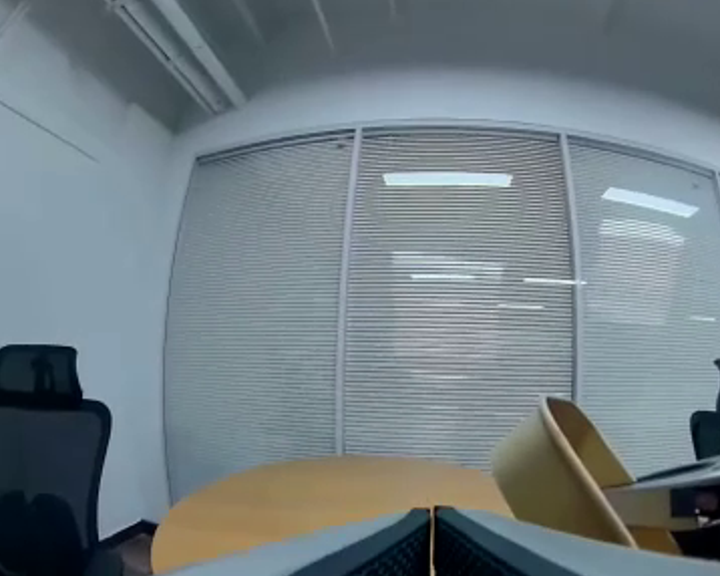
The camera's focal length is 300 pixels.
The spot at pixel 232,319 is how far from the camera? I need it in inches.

63.9

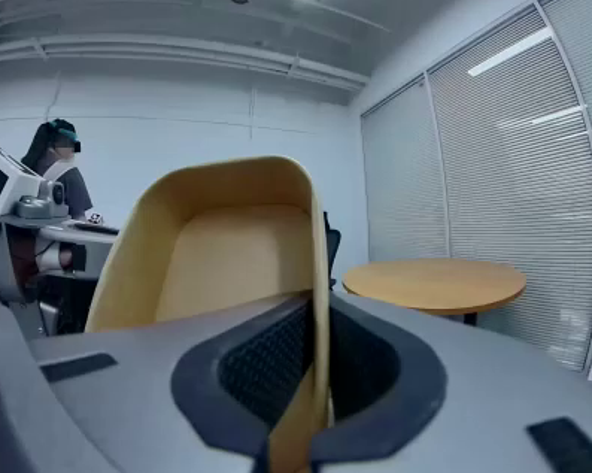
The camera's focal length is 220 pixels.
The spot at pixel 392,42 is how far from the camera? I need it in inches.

68.4

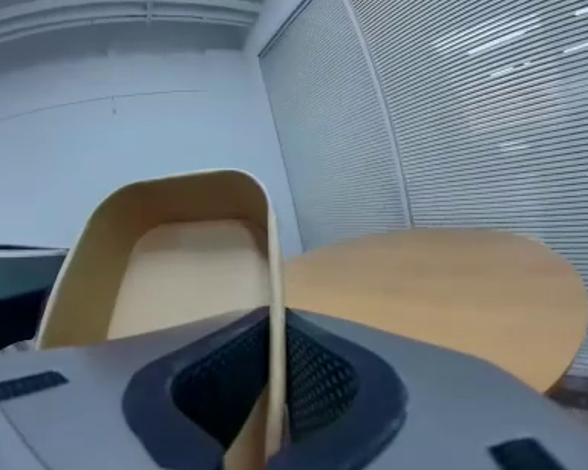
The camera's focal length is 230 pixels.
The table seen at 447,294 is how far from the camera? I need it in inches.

20.4

